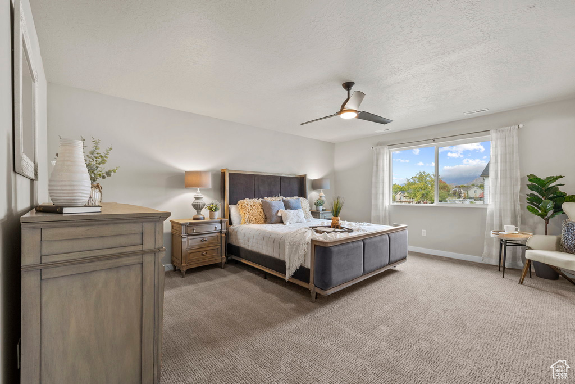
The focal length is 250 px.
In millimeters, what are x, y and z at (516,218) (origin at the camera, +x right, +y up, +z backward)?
(3673, -424, -4039)

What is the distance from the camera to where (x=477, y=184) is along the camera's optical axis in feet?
15.1

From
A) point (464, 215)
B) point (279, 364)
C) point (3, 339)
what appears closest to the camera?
point (3, 339)

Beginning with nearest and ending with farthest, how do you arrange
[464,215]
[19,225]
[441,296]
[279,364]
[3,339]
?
[3,339], [19,225], [279,364], [441,296], [464,215]

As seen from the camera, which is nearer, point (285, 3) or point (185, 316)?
point (285, 3)

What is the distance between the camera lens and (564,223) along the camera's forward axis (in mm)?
3268

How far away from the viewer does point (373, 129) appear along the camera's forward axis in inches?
205

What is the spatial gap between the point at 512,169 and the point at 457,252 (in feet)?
5.53

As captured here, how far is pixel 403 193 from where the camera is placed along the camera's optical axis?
5.60 m

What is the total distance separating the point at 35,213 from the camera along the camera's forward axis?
1205 millimetres

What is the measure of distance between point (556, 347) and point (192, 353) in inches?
112

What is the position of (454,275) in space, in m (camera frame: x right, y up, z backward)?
(2.46, -1.23, -3.70)

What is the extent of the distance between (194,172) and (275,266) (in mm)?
1875

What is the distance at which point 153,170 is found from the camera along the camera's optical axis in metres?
3.88

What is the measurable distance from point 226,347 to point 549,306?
11.1 ft

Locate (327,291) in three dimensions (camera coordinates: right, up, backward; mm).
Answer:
(438, -1084, -2744)

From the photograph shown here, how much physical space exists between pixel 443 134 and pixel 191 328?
522cm

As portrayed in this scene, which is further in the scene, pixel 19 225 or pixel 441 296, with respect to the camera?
pixel 441 296

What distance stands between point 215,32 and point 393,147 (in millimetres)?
4522

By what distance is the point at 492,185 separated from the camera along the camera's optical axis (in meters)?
4.27

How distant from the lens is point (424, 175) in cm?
529

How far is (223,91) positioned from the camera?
3.32 m
